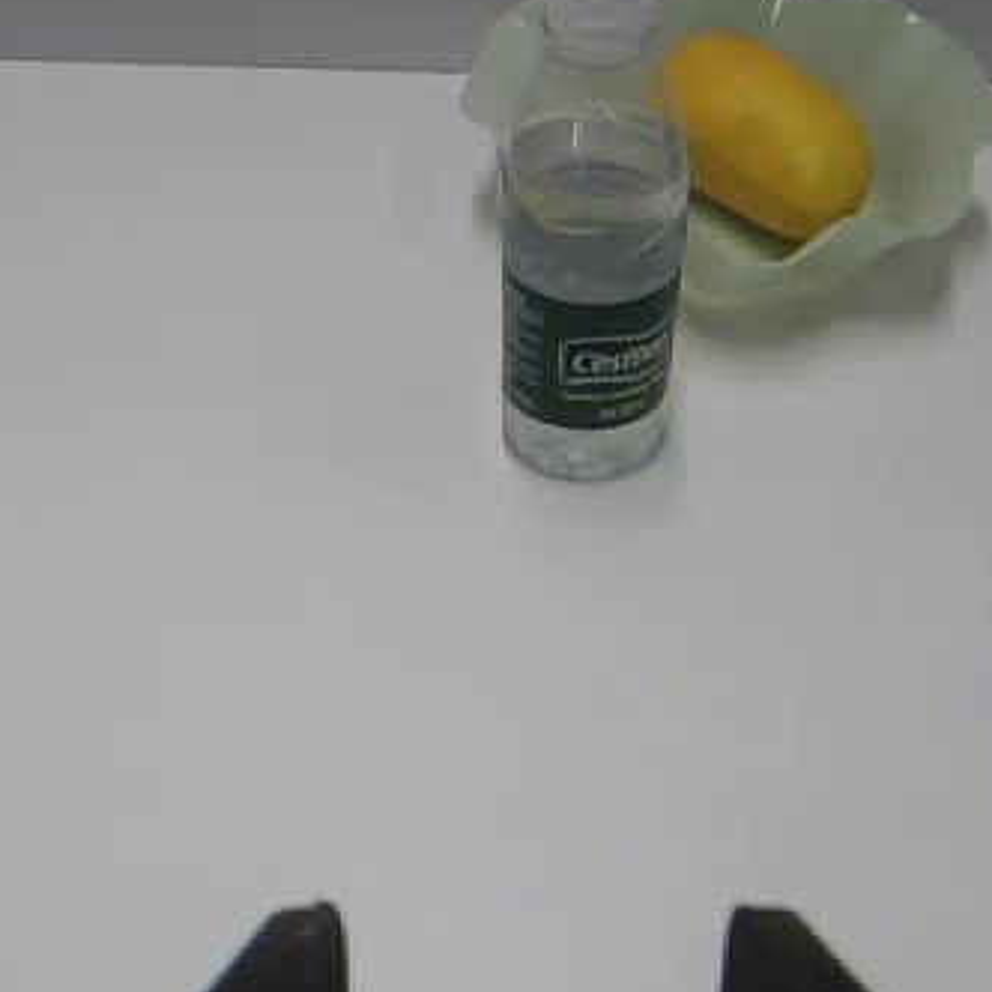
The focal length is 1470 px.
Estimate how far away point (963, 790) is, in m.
0.430
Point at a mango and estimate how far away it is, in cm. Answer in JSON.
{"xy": [763, 132], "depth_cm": 57.9}
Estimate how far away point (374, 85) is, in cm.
68.9
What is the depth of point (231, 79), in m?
0.689
